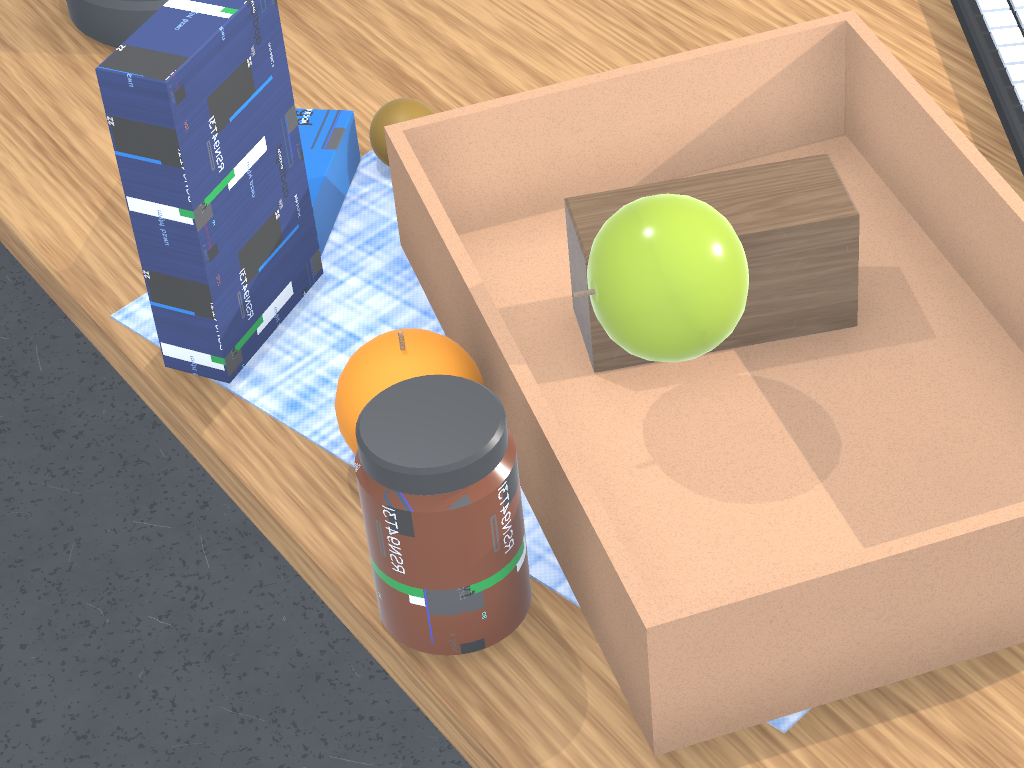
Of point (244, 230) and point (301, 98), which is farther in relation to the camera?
point (301, 98)

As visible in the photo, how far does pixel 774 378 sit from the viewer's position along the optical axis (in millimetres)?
1092

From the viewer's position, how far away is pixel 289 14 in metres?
1.40

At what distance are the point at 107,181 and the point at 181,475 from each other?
3.342 feet

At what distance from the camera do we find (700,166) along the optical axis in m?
1.23

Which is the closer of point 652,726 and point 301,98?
point 652,726

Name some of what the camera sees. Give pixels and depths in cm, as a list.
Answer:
- jar (443,514): 91.5 cm

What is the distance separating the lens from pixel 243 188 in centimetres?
109.6

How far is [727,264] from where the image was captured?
3.285 feet

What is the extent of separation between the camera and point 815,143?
1239 millimetres

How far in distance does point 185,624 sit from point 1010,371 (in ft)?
3.88

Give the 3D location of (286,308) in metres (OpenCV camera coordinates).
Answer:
(-0.115, -0.039, 1.162)

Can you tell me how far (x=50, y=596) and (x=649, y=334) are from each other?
127.1 centimetres

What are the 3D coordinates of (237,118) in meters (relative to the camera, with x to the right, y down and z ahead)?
(-0.130, -0.126, 1.076)

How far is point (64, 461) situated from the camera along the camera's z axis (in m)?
2.30

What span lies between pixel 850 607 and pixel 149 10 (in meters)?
0.65

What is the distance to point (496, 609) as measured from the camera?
960 millimetres

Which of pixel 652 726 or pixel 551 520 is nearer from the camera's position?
pixel 652 726
